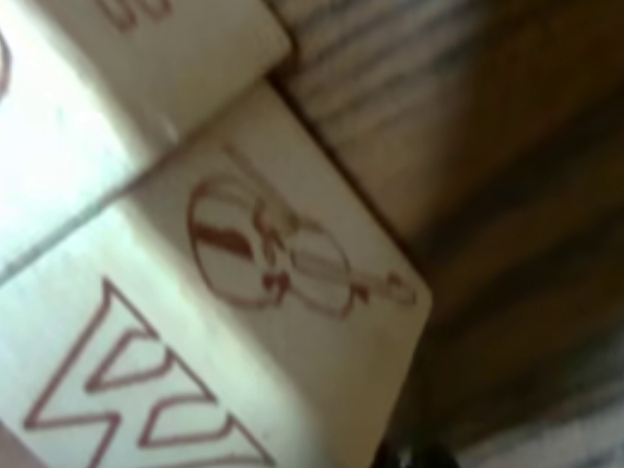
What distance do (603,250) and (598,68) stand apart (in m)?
0.020

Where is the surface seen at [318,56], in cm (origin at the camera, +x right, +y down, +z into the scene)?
(0.1, -1.8, 8.0)

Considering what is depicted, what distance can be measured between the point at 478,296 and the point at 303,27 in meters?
0.036

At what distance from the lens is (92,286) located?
0.065 metres

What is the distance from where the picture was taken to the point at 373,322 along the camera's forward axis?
7.8 centimetres

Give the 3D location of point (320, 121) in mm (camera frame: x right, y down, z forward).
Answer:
(1, -12, 84)

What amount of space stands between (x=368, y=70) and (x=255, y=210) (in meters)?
0.020

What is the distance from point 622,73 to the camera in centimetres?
7.1

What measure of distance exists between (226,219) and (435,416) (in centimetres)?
4.6

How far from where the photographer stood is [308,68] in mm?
81

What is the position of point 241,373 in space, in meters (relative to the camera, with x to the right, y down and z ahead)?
(-0.005, 0.011, 0.065)

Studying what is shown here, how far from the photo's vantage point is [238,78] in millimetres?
71

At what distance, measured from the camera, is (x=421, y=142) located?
8.1 centimetres

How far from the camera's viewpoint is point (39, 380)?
2.83 inches

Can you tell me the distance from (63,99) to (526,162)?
4.5 centimetres

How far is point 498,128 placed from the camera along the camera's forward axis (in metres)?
0.078

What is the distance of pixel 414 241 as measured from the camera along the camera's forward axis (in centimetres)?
8.8

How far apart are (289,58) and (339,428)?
0.124 feet
